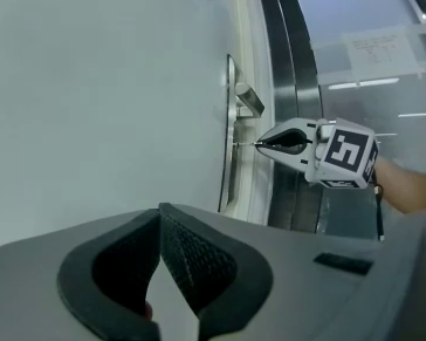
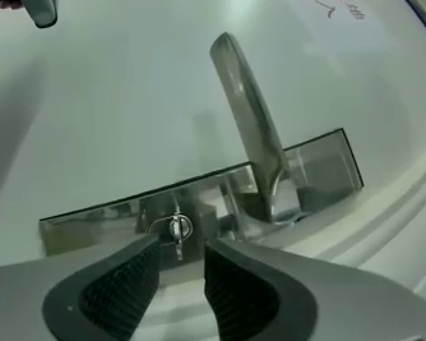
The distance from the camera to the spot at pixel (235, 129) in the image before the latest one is 383 mm.
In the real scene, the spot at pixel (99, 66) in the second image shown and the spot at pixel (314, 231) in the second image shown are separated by 288 mm, point to point.
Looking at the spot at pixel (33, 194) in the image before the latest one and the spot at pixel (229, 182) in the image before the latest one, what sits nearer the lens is the spot at pixel (33, 194) in the image before the latest one.
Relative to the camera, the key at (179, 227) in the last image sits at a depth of 164 mm.
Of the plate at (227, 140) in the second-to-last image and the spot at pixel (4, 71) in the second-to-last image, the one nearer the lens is the spot at pixel (4, 71) in the second-to-last image.
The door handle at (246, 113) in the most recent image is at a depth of 120 mm.
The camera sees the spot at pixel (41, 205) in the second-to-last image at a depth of 93 mm.
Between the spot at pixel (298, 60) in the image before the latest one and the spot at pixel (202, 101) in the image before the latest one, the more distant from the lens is the spot at pixel (298, 60) in the image before the latest one.
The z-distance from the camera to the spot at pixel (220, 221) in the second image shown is 168 mm.
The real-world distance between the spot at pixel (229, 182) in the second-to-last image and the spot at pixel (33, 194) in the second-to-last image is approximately 337 mm.
